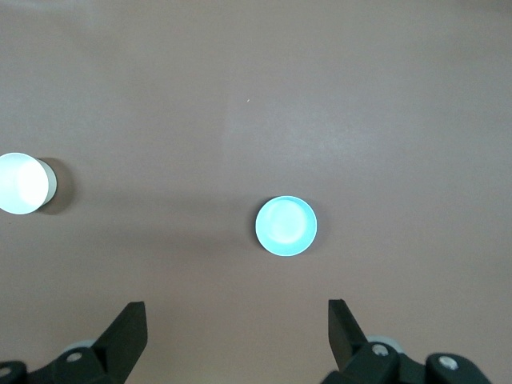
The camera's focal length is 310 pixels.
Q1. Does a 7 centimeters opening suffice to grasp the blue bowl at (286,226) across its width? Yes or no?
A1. No

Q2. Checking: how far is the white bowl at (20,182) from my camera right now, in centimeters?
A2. About 61.6 centimeters

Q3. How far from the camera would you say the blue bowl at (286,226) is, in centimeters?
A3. About 63.3 centimeters

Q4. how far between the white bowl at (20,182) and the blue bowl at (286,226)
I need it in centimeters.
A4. About 54.2 centimeters

